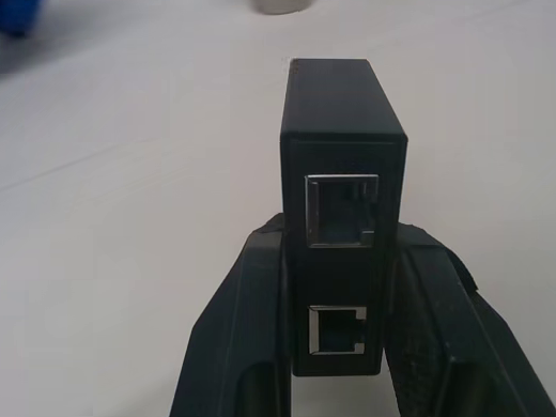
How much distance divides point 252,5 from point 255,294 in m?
0.289

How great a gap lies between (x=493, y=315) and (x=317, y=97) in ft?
0.163

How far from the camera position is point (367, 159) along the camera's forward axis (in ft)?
0.225

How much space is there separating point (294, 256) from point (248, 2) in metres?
0.292

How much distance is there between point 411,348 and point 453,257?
0.71 inches

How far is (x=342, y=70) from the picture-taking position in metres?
0.100

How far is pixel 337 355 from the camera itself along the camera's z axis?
0.086m

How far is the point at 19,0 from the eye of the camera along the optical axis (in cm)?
28.5

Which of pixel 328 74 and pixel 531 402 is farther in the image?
pixel 328 74

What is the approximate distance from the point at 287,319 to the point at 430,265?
0.026m

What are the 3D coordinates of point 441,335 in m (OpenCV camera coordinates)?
(0.024, 0.018, 0.060)

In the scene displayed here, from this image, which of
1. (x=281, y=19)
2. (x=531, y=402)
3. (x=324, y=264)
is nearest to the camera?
(x=531, y=402)

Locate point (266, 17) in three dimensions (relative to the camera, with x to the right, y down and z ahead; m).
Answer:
(-0.008, -0.136, 0.296)

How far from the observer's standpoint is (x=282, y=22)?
0.285 m

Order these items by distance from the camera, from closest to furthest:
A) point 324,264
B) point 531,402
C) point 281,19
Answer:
point 531,402, point 324,264, point 281,19

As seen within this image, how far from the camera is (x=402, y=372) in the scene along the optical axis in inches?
2.97

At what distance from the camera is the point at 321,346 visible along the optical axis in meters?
0.085

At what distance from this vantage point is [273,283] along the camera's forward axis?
2.74 inches

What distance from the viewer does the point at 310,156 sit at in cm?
6.9

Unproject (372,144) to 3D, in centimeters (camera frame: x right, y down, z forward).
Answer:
(1.5, -1.0, 6.7)

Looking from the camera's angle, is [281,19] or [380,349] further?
[281,19]

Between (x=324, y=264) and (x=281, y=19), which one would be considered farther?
(x=281, y=19)

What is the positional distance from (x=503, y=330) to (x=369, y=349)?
0.096ft
